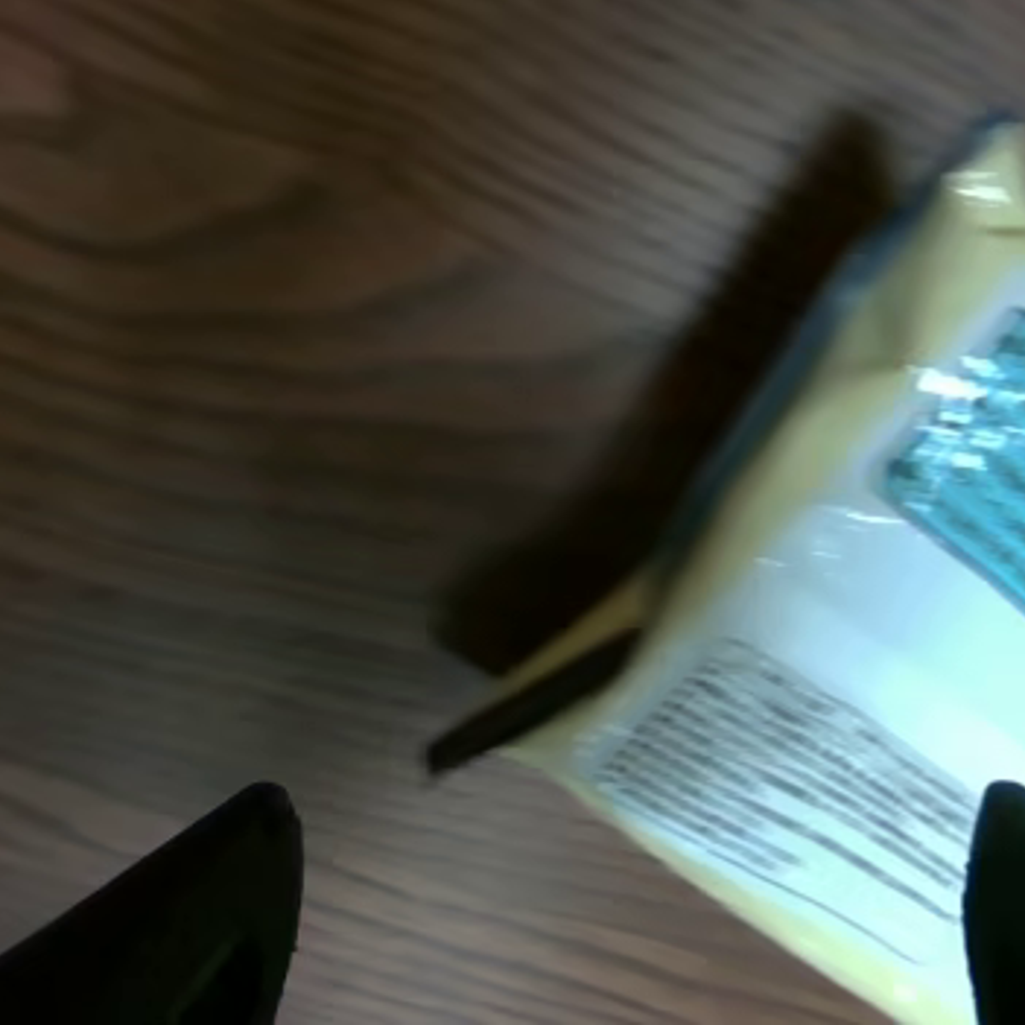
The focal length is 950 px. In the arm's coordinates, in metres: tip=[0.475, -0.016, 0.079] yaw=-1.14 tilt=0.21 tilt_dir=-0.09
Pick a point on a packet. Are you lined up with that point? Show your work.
Packet: at (994, 585)
Spot straight below the gripper: (562, 557)
Gap right in the picture ≈ 0.065 m
Gap up in the picture ≈ 0.007 m, ignoring height (the point only appears below the landing spot because of the viewpoint)
Picture right, in the arm's axes = (cos(yaw), sin(yaw)) = (cos(-1.14), sin(-1.14)) = (0.418, -0.909)
Picture up, in the arm's axes = (-sin(yaw), cos(yaw)) = (0.909, 0.418)
Move = gap right * picture right + gap up * picture up = 0.065 * (0.418, -0.909) + 0.007 * (0.909, 0.418) = (0.034, -0.056) m
Goal = tip + move = (0.475, -0.016) + (0.034, -0.056) = (0.509, -0.072) m
Length of the move = sqrt(0.034^2 + (-0.056)^2) = 0.066 m
Lined up (within 0.02 m)? 0.066 >= 0.02, so no
